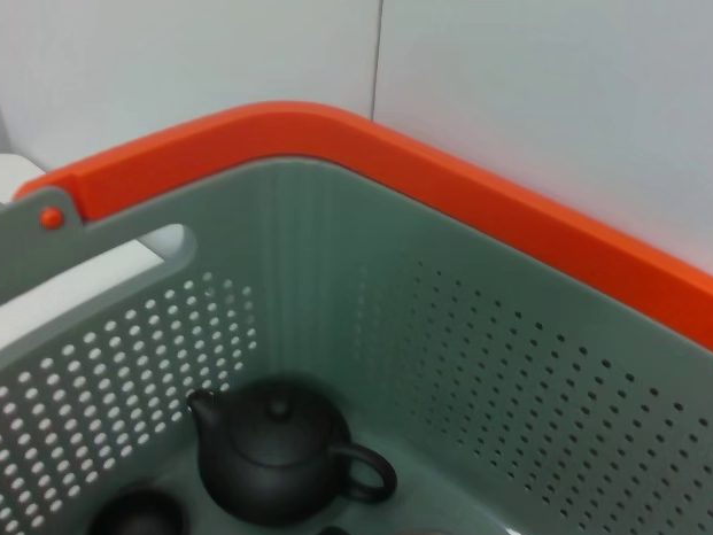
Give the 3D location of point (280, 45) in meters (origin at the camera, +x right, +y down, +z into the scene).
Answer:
(-0.038, -0.111, 0.351)

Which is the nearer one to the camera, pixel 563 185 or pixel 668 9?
pixel 668 9

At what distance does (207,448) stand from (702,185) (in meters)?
0.261

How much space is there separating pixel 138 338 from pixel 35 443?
62 millimetres

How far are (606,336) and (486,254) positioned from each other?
0.192 ft

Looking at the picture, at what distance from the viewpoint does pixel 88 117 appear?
1.691ft

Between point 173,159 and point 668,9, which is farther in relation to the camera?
point 173,159

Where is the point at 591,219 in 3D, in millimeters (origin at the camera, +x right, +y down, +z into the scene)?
(90, -18, 267)

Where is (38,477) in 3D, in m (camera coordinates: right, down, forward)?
(-0.145, 0.096, 0.323)

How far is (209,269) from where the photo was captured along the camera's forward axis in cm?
34.2

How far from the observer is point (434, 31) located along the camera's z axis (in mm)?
289

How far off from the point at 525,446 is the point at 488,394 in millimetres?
31

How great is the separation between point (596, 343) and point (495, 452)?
0.341 feet

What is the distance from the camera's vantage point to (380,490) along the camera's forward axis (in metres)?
0.374

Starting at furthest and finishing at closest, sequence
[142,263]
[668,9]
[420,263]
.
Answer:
[142,263], [420,263], [668,9]

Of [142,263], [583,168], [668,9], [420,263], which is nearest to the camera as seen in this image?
[668,9]

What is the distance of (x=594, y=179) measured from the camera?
27.4cm

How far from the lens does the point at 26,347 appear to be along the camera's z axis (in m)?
0.290

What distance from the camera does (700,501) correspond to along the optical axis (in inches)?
11.27

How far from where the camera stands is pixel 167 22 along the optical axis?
0.400m

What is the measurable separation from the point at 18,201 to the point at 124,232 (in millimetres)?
46

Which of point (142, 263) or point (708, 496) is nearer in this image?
point (708, 496)

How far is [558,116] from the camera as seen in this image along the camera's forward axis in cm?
27.1
